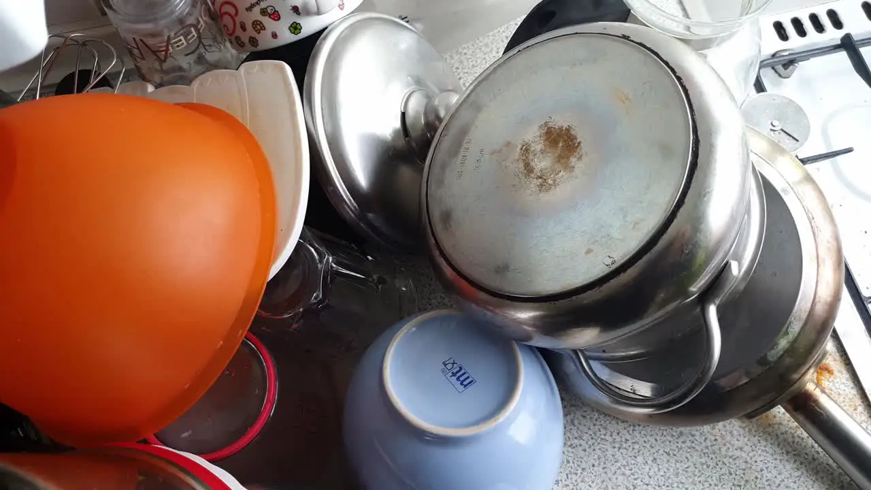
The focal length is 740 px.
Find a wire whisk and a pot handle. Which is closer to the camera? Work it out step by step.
Wire whisk: pixel (78, 48), depth ≈ 51.4 cm
Pot handle: pixel (699, 377), depth ≈ 38.6 cm
Depths: 38.6 < 51.4
Answer: pot handle
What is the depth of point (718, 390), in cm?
46.1
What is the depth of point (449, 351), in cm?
42.4
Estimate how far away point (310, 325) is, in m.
0.525
